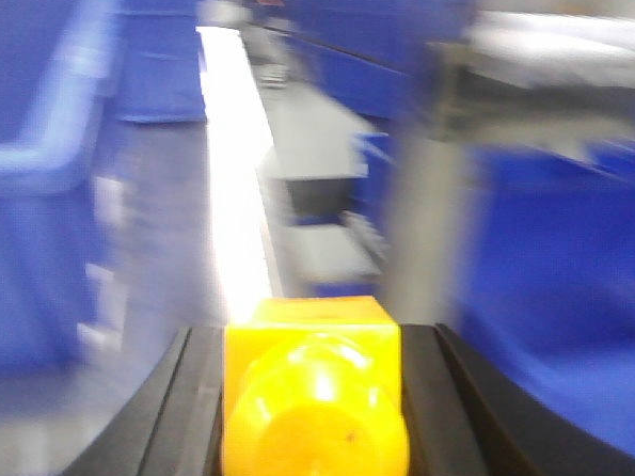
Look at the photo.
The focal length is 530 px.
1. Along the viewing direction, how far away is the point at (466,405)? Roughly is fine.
About 9 centimetres
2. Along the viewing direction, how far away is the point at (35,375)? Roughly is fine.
About 33 centimetres
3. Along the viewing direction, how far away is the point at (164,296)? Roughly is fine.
About 40 centimetres
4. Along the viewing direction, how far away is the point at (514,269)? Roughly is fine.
About 83 centimetres
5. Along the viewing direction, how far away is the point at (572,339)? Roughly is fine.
About 79 centimetres
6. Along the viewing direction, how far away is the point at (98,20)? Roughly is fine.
About 43 centimetres
